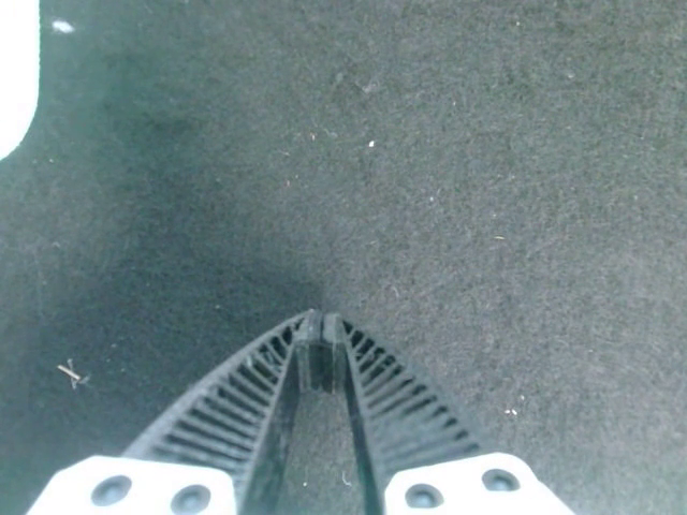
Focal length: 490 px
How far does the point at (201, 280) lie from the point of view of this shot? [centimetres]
16.5
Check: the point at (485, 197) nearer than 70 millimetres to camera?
no
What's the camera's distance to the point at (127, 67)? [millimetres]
179
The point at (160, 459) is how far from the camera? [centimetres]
8.3
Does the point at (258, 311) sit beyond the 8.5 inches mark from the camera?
no
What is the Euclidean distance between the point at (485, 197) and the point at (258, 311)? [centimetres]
8.5
